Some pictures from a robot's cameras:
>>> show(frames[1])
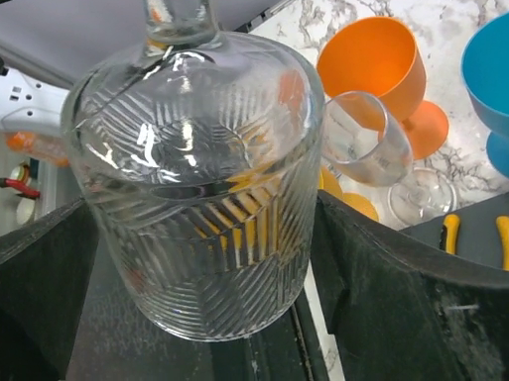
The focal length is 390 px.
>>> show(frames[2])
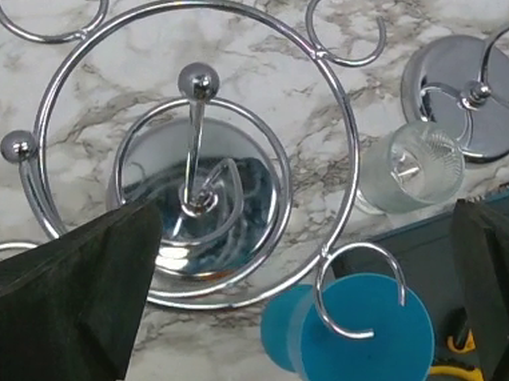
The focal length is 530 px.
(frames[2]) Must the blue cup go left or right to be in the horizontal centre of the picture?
left
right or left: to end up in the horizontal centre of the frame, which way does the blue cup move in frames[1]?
left
